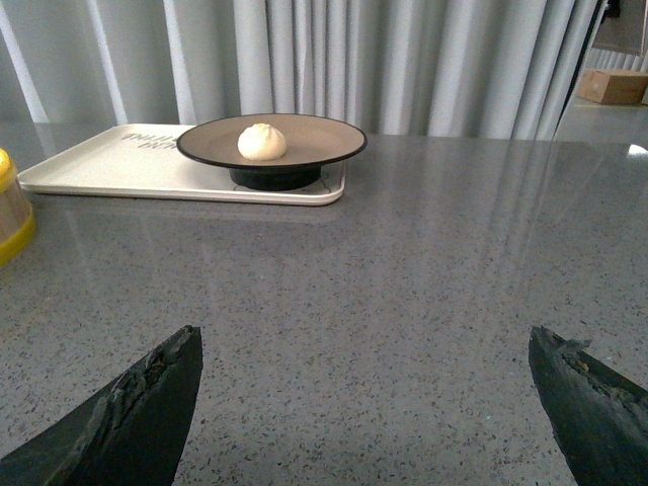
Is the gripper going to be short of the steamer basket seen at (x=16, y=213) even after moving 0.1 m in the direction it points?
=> yep
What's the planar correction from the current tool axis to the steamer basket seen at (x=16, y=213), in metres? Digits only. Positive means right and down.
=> -0.28, 0.08
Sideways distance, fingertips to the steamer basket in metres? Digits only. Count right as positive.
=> -0.28
